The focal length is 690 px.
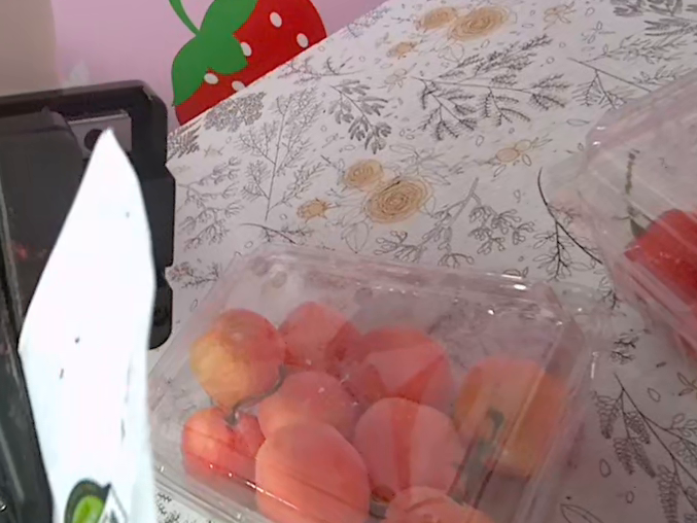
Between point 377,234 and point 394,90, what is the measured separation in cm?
15.1

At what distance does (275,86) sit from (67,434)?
569mm

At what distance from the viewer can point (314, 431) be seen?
0.299 m

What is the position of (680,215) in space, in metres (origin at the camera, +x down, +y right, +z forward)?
(-0.016, 0.113, 0.308)

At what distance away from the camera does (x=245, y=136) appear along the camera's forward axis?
0.594m

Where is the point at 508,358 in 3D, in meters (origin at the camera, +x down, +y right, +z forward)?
(0.035, 0.055, 0.301)

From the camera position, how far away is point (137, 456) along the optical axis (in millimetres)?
80

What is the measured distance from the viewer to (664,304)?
0.299 metres

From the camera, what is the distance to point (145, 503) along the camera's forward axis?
77mm

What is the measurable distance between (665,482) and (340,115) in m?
0.336

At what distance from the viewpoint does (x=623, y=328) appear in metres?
0.360

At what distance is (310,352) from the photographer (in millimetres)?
344

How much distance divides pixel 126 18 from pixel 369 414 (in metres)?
0.485

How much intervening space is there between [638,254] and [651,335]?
5.3cm

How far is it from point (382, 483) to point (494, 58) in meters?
0.347

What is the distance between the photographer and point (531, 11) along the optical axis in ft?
1.877

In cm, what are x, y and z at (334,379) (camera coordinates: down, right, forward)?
(4.9, -1.0, 32.5)

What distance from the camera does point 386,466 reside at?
0.285 metres
